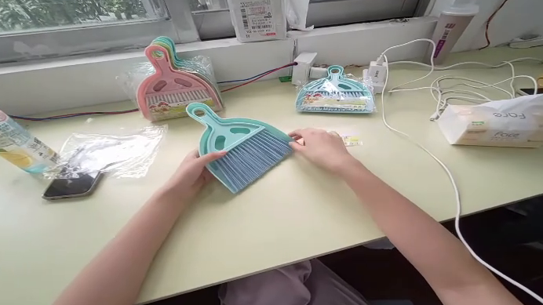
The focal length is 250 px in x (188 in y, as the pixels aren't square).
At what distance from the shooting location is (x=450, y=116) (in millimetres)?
465

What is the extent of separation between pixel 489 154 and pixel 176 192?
1.712ft

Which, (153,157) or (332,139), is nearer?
(332,139)

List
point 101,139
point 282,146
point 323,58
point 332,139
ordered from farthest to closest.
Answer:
point 323,58 → point 101,139 → point 282,146 → point 332,139

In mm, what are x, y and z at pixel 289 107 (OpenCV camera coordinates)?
(43, -143, 597)

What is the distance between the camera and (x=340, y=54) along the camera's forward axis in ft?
2.23

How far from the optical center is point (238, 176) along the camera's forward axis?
15.81 inches

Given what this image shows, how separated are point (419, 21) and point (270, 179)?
0.74 metres

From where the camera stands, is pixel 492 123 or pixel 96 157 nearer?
pixel 492 123

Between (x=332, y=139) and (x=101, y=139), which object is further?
(x=101, y=139)

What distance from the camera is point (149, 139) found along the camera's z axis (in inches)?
19.68

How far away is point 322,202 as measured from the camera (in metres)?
0.42

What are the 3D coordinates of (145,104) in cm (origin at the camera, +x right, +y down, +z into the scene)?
(-26.9, -13.7, 53.3)

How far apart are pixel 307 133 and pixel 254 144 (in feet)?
0.33

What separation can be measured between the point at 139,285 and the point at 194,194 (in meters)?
0.15

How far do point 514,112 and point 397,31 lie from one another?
1.495ft

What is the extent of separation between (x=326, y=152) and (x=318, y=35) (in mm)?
491

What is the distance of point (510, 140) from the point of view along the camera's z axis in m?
0.43

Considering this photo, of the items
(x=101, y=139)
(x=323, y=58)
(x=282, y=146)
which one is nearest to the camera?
(x=282, y=146)

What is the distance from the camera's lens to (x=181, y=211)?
1.185 ft

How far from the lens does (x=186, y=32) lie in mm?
609

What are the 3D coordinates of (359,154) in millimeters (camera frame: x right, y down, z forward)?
(158, 5, 443)

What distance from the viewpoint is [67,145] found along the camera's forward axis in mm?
491
